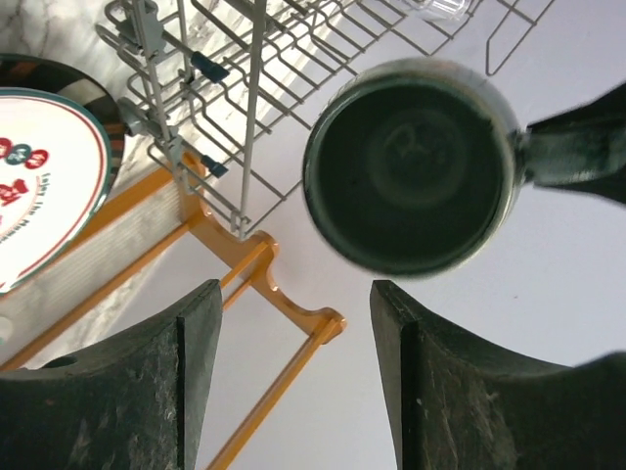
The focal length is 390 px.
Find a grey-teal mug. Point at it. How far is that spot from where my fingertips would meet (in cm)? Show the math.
Where the fingertips would meet: at (297, 284), depth ≈ 14.9 cm
Grey-teal mug: at (421, 157), depth ≈ 18.5 cm
Ahead = object depth - fingertip depth = 18.5 - 14.9 = 3.6 cm
Right of the fingertips ≈ 5.8 cm
Down from the fingertips ≈ -5.7 cm
Total distance = sqrt(ahead^2 + right^2 + down^2) = sqrt(3.6^2 + 5.8^2 + (-5.7)^2) = 8.9 cm
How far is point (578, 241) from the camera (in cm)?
57.0
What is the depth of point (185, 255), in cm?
68.2
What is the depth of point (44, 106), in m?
0.24
